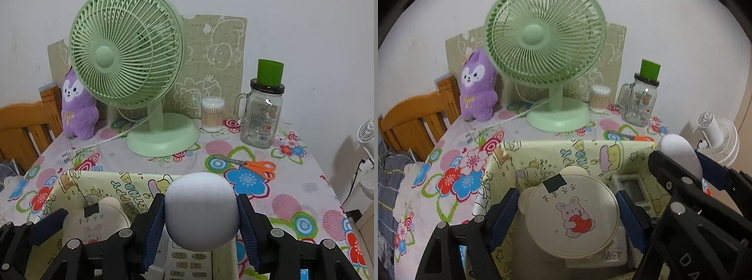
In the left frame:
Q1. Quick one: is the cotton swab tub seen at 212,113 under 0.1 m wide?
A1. yes

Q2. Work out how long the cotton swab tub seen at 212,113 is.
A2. It's about 8.6 cm long.

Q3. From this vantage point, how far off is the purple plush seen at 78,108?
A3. The purple plush seen at 78,108 sits about 37.6 cm away.

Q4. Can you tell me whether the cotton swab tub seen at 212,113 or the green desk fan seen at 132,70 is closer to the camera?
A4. The green desk fan is the nearer one.

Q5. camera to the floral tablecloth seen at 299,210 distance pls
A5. Somewhere near 25.4 cm.

